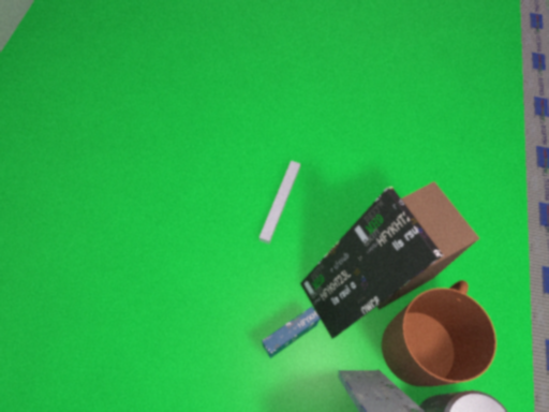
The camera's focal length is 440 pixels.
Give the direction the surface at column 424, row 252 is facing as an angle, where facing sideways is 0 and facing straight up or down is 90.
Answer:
Roughly 25°
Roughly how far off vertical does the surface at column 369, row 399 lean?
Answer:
Roughly 17°
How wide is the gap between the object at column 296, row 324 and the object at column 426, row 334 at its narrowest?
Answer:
Roughly 9 centimetres
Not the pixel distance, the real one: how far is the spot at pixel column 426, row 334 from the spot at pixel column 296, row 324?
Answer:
Roughly 18 centimetres
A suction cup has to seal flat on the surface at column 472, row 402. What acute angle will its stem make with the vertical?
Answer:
Roughly 0°
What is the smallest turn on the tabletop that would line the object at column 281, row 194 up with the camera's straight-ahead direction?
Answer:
Roughly 20°
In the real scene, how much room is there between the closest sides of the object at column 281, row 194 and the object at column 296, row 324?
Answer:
Roughly 12 centimetres
